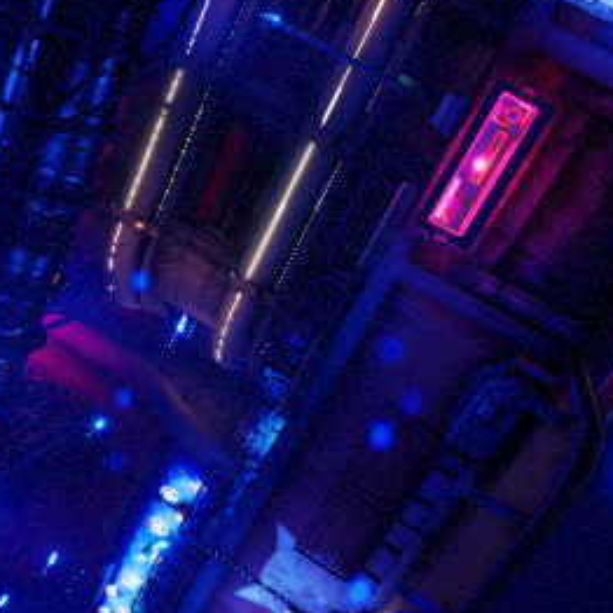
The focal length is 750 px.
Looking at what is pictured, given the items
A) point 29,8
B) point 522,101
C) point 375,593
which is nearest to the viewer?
point 29,8

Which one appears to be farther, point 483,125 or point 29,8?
point 483,125

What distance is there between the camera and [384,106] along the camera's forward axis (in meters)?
23.5

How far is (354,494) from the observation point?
18979mm

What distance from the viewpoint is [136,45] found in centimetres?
1469

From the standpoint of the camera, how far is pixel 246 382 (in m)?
40.6

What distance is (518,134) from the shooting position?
54.8 ft

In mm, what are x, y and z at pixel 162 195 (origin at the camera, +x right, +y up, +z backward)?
(-4855, 3524, -25121)

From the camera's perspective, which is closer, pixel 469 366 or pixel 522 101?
pixel 522 101

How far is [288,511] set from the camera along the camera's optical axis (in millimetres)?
20040

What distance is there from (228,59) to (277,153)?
10.2ft

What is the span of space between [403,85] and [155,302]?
45.4 ft

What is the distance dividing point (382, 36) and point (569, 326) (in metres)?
9.89

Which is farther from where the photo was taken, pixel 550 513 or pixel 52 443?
pixel 52 443

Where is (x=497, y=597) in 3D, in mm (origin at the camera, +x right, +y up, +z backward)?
(3021, -4703, -11790)

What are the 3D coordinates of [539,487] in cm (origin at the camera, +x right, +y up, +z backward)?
(387, -312, -1275)

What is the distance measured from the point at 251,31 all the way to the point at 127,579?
27.2 meters

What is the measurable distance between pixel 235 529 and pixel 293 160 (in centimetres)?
1115

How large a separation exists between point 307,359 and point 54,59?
9.15m

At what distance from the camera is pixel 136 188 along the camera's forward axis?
24816mm

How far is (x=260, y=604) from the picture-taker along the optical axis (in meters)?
20.8

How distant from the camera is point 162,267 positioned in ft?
86.9

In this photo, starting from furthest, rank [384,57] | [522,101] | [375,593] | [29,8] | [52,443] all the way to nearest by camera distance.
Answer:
[52,443] → [384,57] → [375,593] → [522,101] → [29,8]
